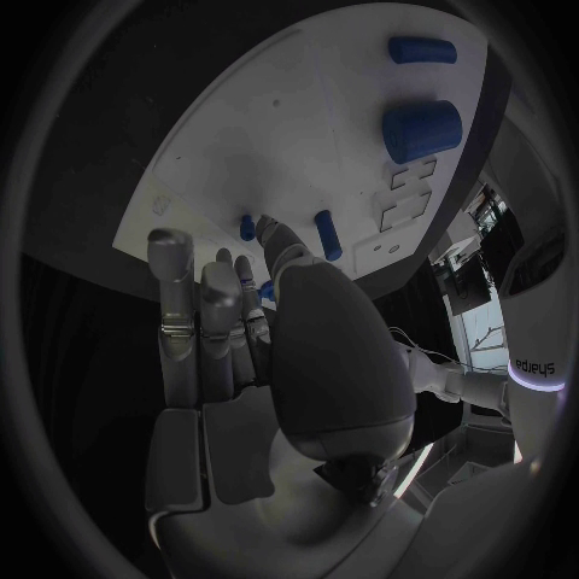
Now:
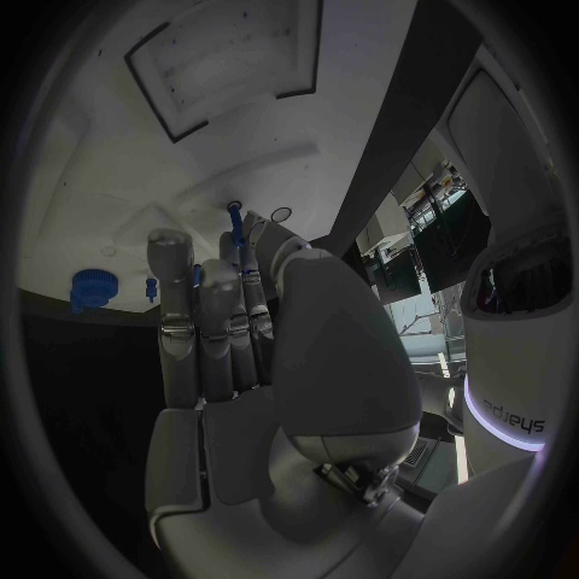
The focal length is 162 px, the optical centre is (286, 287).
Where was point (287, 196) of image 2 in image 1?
[399, 240]
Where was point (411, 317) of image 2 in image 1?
[484, 330]
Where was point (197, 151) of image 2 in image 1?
[373, 227]
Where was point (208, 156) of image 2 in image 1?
[376, 228]
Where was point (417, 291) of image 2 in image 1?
[487, 298]
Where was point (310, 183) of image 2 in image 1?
[410, 233]
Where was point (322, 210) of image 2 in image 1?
[412, 242]
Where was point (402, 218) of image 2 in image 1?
[468, 223]
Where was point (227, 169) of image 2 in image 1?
[380, 232]
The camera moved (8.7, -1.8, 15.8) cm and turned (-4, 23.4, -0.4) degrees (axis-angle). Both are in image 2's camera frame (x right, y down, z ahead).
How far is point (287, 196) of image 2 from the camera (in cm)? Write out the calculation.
Same point in image 1: (399, 240)
Lens distortion: too large to triangulate
Depth ~ 14.0 cm
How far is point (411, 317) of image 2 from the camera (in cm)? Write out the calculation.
Same point in image 1: (484, 330)
Lens distortion: too large to triangulate
Depth ~ 276.3 cm
